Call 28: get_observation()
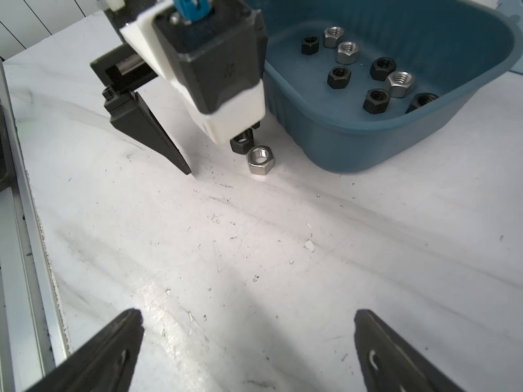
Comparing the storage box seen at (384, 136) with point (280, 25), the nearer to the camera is the storage box seen at (384, 136).
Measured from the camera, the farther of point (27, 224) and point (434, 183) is point (27, 224).
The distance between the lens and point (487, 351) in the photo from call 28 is 13.5 cm.
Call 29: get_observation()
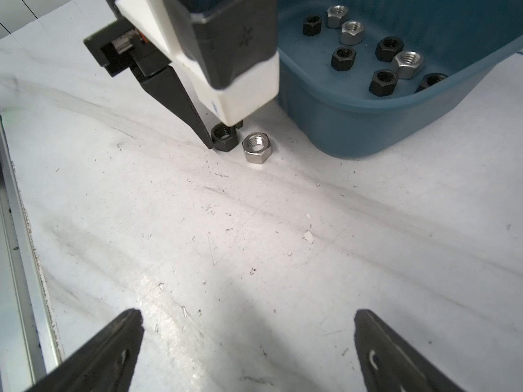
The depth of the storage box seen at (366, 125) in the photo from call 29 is 14.7 cm.
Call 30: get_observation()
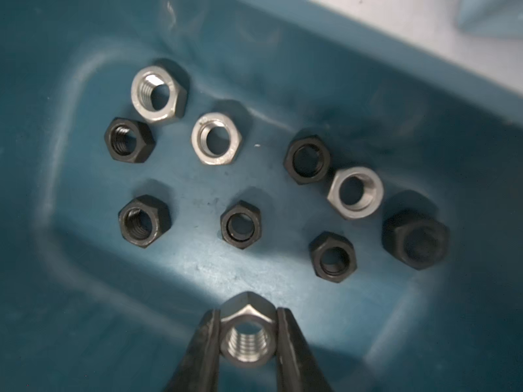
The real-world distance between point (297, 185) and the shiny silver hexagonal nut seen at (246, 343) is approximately 7.5 cm.
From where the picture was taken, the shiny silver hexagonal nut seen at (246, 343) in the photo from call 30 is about 9.6 cm away.
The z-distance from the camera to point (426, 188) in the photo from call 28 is 18.6 cm.
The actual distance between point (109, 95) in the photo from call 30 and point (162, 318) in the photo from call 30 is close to 12.9 cm.
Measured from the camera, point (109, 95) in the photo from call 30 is 11.7 cm away.
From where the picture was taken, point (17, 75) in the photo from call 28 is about 37.3 cm away.
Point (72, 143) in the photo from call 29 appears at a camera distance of 24.3 cm.
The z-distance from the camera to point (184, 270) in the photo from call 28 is 17.5 cm.
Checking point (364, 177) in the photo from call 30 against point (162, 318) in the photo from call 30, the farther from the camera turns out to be point (162, 318) in the photo from call 30.
